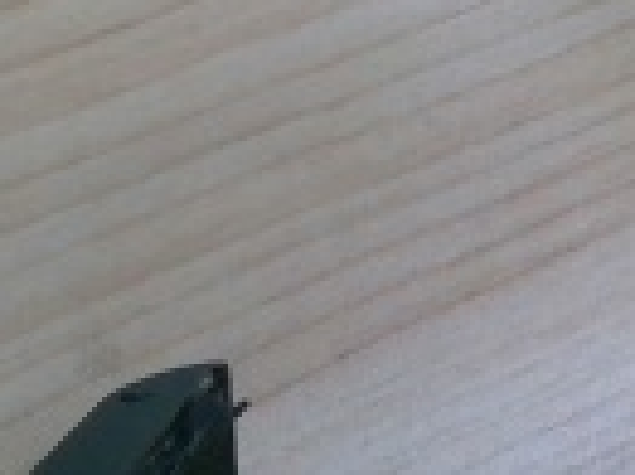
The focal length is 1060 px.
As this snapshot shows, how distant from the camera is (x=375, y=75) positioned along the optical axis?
0.521 ft

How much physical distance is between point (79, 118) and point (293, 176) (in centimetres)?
3.2

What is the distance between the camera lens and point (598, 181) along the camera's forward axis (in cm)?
14.6

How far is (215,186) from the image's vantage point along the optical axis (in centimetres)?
15.0

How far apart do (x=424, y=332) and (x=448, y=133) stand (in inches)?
1.27

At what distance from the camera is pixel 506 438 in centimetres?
12.6

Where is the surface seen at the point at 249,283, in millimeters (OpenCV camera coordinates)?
(-8, 6, 141)

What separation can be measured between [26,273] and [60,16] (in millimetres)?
44

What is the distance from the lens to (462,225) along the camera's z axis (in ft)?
0.471

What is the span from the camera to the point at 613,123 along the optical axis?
15.2cm

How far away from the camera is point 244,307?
13.9cm

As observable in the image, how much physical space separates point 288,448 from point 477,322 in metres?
0.029

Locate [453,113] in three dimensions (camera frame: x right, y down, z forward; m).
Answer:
(0.020, -0.018, 0.154)

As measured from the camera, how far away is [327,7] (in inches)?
6.56

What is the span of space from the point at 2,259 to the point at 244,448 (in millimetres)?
42

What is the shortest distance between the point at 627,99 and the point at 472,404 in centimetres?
5.5

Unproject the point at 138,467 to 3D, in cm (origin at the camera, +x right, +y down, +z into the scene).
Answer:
(-1.3, 1.7, 7.9)

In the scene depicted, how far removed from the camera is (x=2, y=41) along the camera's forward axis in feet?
0.543

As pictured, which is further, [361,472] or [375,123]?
[375,123]
